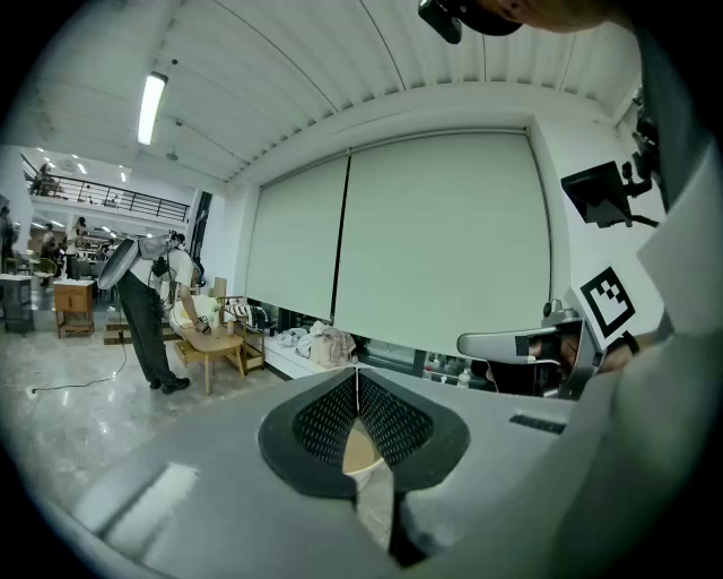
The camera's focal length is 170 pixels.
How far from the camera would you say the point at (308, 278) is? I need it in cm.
170.2

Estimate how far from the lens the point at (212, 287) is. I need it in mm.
2581

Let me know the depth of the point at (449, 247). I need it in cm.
112.5

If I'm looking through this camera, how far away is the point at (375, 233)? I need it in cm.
139.0

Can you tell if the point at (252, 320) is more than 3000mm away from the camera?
no

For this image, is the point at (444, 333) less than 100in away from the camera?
yes

